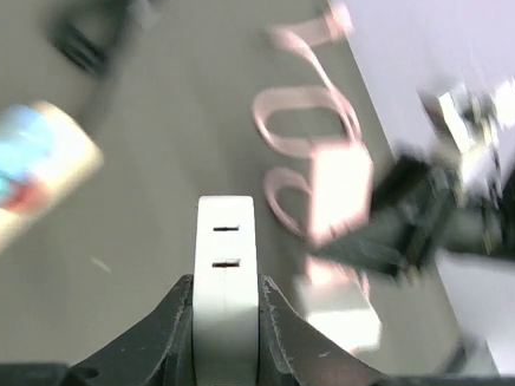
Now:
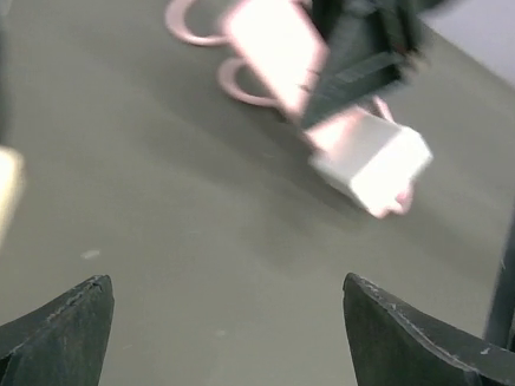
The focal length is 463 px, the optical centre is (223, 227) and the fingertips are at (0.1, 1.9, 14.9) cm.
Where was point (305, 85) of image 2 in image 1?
[334, 230]
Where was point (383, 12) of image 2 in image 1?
[419, 229]
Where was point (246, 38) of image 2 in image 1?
[324, 171]
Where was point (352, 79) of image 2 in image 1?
[366, 253]
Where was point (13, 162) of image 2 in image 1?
[92, 154]
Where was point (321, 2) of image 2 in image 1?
[386, 189]
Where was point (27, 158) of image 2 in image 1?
[104, 158]
